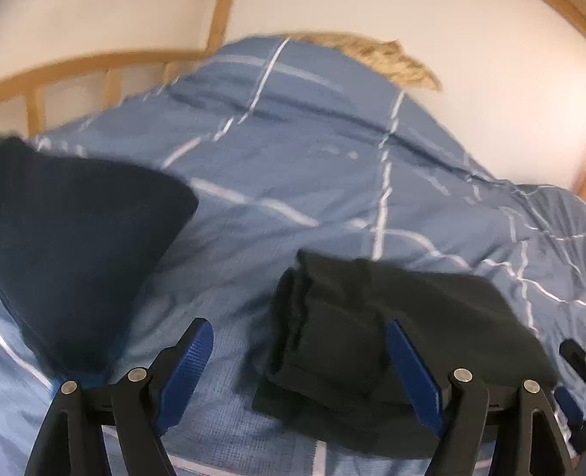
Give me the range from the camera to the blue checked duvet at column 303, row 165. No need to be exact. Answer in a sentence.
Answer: I'd estimate 399 millimeters.
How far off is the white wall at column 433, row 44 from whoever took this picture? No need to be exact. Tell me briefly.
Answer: Roughly 706 millimeters from the viewpoint.
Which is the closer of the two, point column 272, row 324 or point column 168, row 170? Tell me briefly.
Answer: Point column 272, row 324, it seems.
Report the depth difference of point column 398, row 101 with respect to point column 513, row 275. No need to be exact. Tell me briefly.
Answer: By about 279 millimeters.
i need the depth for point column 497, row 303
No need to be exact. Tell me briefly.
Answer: Maybe 199 millimeters.
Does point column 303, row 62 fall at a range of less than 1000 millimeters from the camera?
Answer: Yes
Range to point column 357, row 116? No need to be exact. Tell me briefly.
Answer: Roughly 576 millimeters from the viewpoint.
